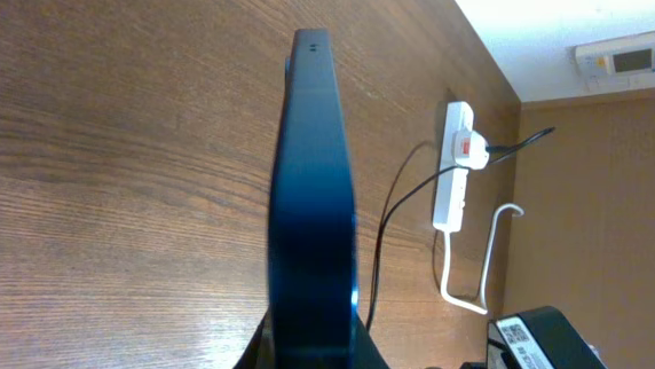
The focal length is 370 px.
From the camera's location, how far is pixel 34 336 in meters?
0.202

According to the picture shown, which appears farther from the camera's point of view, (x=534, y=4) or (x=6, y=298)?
(x=534, y=4)

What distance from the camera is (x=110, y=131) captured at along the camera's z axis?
22.9cm

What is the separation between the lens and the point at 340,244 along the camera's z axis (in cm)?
5.1

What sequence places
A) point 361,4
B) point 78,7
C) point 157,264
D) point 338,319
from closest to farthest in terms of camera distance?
1. point 338,319
2. point 78,7
3. point 157,264
4. point 361,4

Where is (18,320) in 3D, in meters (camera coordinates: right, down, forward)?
(-0.169, 0.074, 0.196)

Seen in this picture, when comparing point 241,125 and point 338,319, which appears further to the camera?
point 241,125

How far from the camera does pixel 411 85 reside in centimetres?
52.0

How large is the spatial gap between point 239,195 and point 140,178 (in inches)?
3.23

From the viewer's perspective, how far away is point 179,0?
0.260m

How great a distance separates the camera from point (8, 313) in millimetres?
193

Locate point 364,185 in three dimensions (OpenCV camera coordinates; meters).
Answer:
(0.043, 0.001, 0.440)

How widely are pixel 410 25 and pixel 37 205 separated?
0.477 metres

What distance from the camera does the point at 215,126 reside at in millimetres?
286

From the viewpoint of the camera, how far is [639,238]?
76.2 centimetres

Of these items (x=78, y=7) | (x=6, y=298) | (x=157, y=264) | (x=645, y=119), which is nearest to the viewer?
(x=6, y=298)

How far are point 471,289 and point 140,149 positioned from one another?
0.658 metres

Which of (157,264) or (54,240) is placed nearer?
(54,240)

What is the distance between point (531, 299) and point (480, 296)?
19.1 cm

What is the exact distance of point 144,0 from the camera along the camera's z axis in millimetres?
241

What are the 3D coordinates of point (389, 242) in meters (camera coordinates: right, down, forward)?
(0.081, 0.075, 0.487)

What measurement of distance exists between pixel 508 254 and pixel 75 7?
94.5 cm

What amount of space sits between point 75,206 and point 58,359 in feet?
0.293
